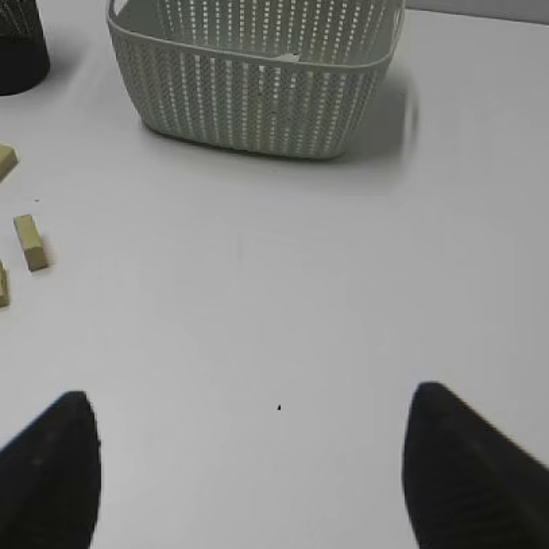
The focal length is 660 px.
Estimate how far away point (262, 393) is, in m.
0.383
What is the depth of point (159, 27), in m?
0.547
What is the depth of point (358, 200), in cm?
48.5
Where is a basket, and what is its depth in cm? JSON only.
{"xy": [275, 77], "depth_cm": 44.1}
